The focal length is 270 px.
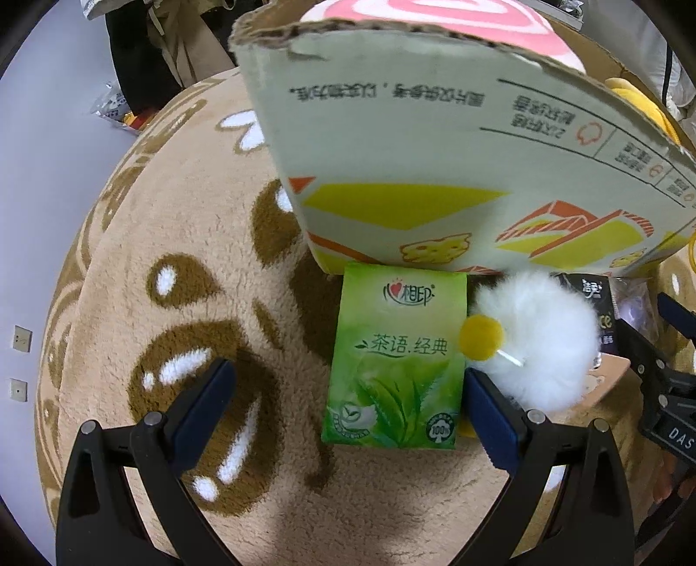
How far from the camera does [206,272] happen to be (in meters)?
0.139

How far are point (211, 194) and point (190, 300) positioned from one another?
7.4 centimetres

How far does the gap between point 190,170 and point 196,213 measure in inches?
2.13

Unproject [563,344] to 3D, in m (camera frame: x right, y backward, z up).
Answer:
(0.073, -0.066, -0.020)

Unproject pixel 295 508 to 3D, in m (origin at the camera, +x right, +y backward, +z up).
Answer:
(-0.025, -0.100, -0.115)

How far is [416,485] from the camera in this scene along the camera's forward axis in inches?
3.92

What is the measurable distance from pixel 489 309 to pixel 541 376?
3.1cm

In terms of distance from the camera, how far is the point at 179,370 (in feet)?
0.410

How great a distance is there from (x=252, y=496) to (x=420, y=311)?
129mm

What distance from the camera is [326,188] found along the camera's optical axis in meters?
0.067

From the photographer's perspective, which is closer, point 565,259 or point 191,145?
point 565,259

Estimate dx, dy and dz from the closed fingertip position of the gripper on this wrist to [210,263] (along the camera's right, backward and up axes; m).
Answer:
(-0.077, -0.010, 0.047)

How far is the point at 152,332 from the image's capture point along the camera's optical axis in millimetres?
133

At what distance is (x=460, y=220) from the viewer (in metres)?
0.078

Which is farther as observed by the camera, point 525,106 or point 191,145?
point 191,145

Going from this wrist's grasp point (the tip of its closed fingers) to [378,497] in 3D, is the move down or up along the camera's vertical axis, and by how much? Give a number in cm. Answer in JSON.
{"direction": "down", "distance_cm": 6.9}

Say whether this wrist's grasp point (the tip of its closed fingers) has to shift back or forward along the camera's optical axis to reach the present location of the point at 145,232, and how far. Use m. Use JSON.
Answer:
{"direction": "forward", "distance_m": 0.026}

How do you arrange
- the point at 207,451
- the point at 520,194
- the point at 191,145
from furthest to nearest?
the point at 191,145, the point at 207,451, the point at 520,194

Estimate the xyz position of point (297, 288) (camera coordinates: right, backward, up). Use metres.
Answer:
(-0.024, -0.135, -0.002)

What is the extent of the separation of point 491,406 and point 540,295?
0.136 feet

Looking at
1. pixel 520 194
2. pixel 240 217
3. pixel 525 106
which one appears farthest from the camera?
pixel 240 217

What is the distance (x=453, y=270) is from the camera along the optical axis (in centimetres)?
11.7

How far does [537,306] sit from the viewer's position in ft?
0.241

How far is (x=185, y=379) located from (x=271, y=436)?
0.057 m

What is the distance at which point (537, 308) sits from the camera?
73mm

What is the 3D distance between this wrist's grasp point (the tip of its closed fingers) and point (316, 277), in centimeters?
4.1
